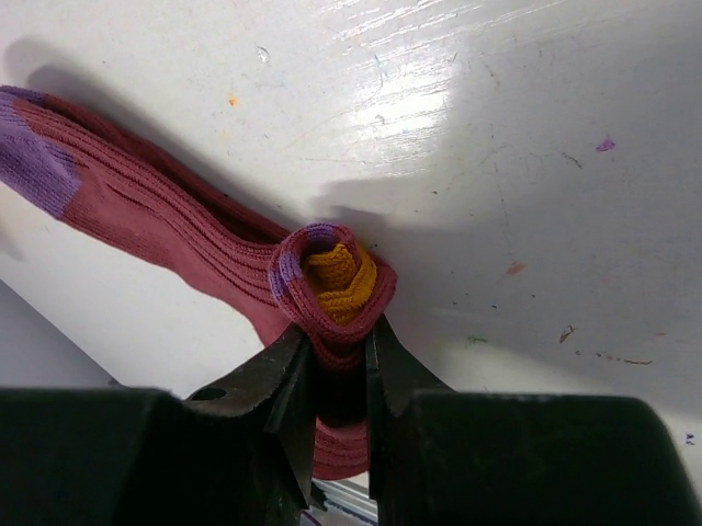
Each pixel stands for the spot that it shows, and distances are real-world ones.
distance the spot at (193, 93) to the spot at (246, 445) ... 0.115 metres.
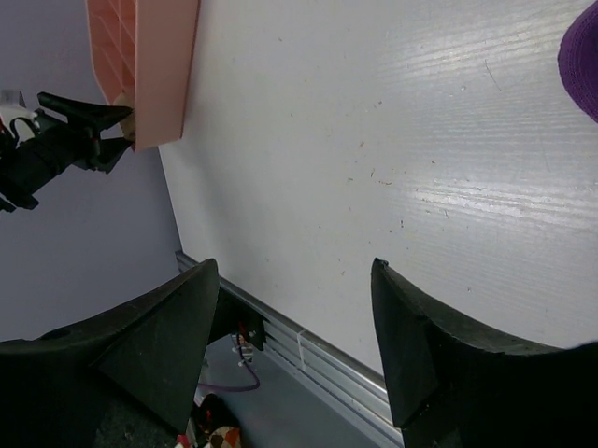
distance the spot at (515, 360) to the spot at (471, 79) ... 0.237 metres.
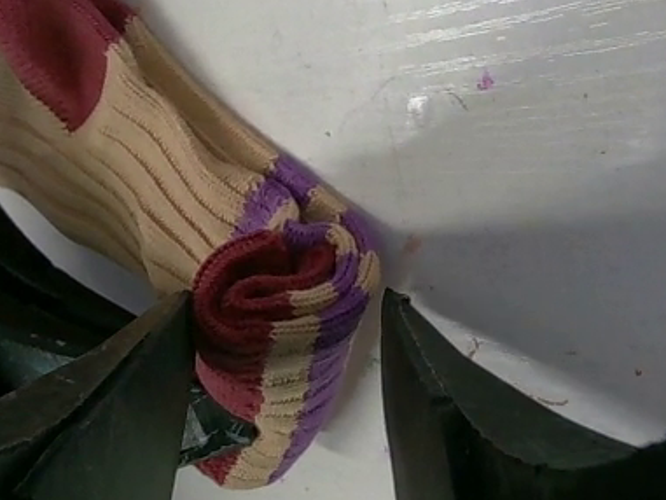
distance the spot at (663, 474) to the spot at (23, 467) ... 0.055 metres.
